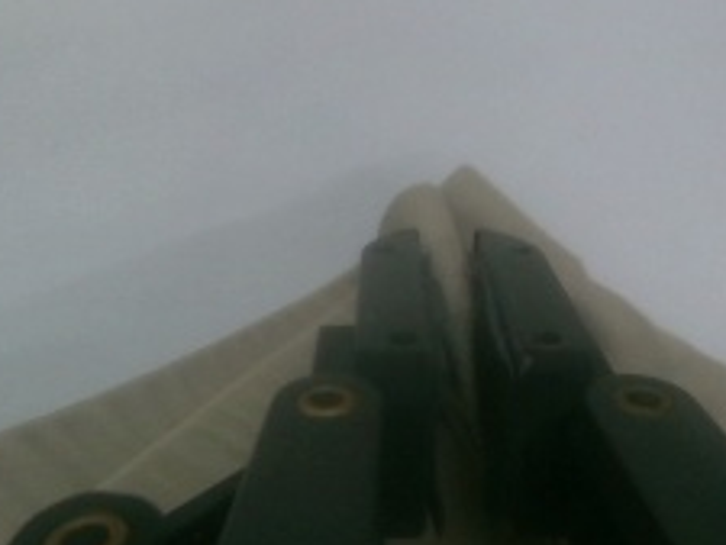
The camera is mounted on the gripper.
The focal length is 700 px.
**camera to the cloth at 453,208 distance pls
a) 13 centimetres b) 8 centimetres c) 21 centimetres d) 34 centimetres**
a) 13 centimetres

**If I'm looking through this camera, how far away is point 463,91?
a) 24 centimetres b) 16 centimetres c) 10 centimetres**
b) 16 centimetres

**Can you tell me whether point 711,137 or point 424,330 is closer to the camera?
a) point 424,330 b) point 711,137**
a) point 424,330

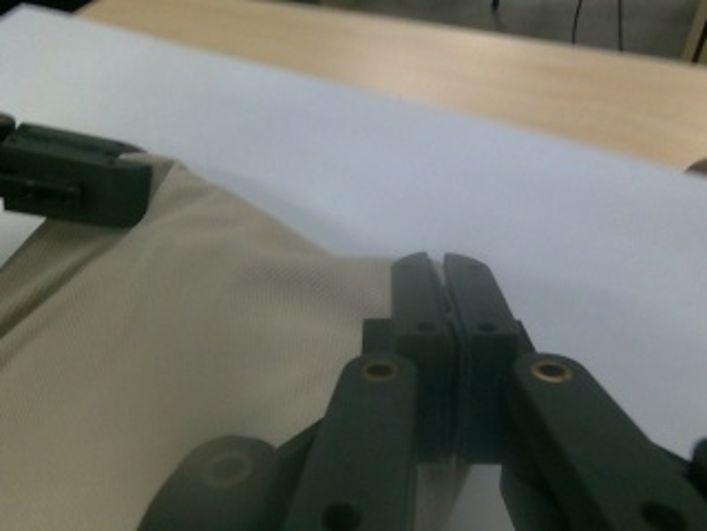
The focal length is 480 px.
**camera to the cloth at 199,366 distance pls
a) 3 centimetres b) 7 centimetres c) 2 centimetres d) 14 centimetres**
d) 14 centimetres

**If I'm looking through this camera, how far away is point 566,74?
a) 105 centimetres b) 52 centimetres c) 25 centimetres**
c) 25 centimetres

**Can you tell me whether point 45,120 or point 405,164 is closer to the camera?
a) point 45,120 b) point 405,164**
b) point 405,164

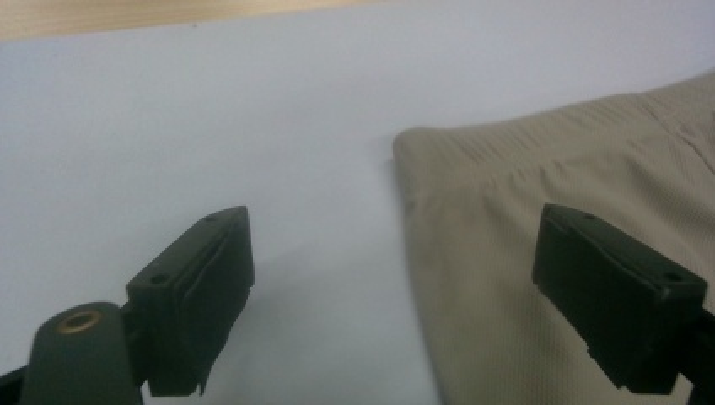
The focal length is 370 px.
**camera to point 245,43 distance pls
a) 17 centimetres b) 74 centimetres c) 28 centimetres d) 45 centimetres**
a) 17 centimetres

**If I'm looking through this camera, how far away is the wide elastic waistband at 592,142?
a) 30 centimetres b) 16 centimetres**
b) 16 centimetres

